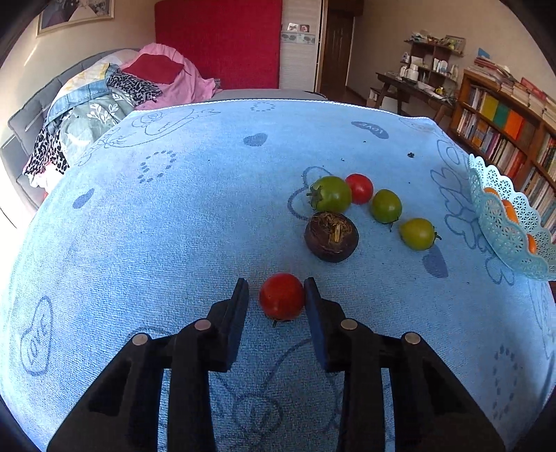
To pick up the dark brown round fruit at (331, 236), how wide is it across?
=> 38 millimetres.
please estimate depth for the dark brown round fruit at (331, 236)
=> 138 millimetres.
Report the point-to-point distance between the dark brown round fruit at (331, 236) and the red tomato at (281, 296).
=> 54 millimetres.
